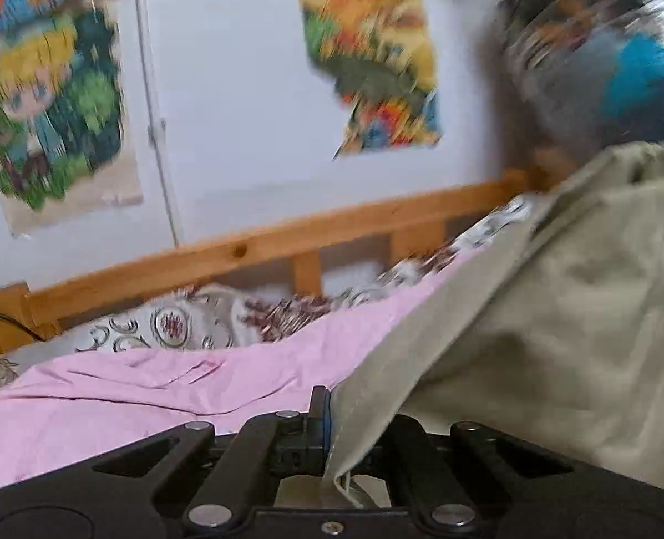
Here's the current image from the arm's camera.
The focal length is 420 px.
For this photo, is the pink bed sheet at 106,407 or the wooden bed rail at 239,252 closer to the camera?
pink bed sheet

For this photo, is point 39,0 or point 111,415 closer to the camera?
point 111,415

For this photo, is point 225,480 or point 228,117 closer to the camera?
point 225,480

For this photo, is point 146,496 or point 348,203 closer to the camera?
point 146,496

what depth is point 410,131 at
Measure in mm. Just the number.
796

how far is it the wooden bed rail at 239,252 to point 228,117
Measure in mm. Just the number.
235

